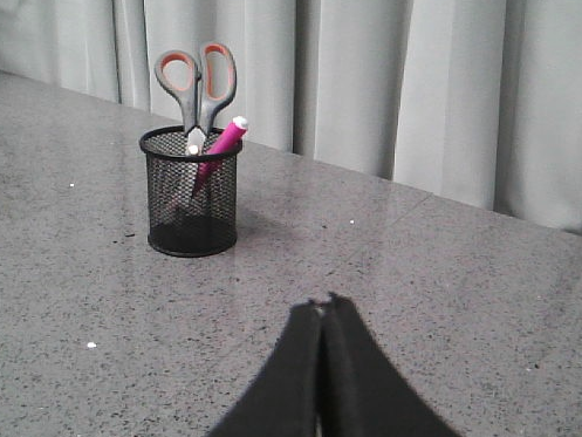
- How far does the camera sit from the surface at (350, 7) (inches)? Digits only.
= 26.2
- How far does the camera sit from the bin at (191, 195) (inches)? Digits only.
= 19.8
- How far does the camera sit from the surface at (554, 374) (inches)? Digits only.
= 15.6
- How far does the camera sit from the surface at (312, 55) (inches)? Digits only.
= 30.4
